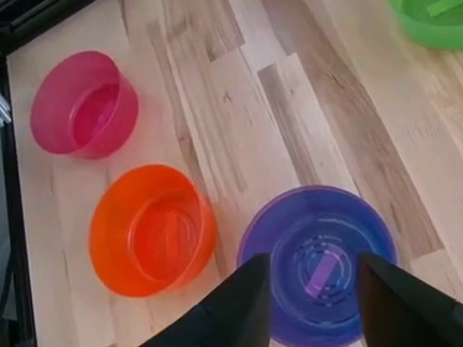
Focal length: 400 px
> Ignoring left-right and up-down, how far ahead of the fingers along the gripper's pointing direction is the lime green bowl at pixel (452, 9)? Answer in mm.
304 mm
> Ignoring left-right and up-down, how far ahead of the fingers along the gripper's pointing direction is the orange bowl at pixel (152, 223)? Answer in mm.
274 mm
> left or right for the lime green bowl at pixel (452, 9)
right
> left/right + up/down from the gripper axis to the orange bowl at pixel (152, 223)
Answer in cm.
13.9 cm left and 10.7 cm down
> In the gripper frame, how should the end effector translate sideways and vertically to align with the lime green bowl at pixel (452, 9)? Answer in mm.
145 mm right and 91 mm up
